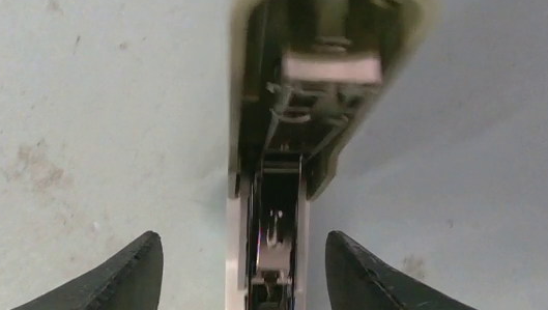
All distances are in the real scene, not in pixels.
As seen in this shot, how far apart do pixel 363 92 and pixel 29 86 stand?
5.45 inches

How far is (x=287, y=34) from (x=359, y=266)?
6.2 cm

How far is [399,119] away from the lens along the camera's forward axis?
171 millimetres

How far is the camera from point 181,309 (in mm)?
167

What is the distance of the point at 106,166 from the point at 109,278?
7.6cm

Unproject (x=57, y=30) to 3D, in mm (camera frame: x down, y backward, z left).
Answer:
(-46, -162, 80)

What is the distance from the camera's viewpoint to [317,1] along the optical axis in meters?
0.062

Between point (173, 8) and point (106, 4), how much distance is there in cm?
2.5

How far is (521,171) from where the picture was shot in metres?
0.174

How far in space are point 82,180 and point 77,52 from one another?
1.87 inches

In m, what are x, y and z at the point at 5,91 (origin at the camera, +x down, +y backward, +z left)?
(-0.024, -0.161, 0.100)

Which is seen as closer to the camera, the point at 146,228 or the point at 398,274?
the point at 398,274

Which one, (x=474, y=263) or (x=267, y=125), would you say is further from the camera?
(x=474, y=263)

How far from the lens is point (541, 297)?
0.577 ft

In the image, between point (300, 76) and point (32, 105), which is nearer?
point (300, 76)

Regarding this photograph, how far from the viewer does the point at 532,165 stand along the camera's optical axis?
0.572 feet

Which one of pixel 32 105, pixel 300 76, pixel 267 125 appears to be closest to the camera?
pixel 300 76

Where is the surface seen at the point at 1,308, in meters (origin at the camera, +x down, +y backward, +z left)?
(0.059, -0.162, 0.106)

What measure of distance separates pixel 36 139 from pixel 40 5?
49 millimetres

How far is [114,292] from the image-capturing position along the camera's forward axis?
0.090m

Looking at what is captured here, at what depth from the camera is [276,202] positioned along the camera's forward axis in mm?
127

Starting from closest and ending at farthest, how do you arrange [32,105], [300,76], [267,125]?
[300,76] → [267,125] → [32,105]

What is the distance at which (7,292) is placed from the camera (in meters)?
0.162
